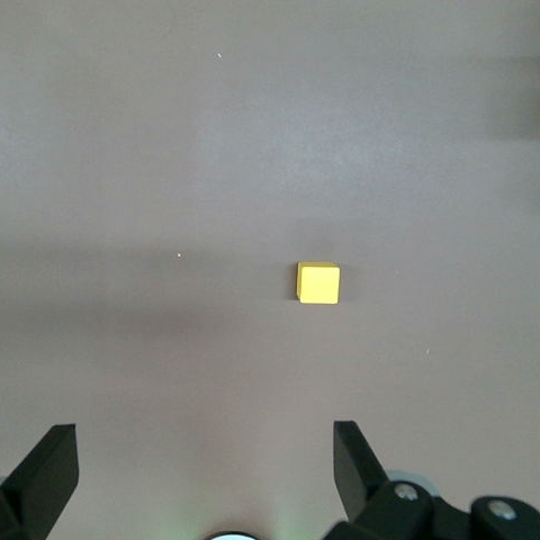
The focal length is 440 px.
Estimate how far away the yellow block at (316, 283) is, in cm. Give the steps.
True span ≈ 5.6 cm
Endpoints: (296, 283), (339, 283)
Span in pixels = 339 - 296 = 43 px
Distance = focal length * true span / span in pixels = 440 * 5.6 / 43 = 57.3 cm
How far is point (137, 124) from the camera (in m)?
0.59
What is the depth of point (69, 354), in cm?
66.1
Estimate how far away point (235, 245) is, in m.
0.62
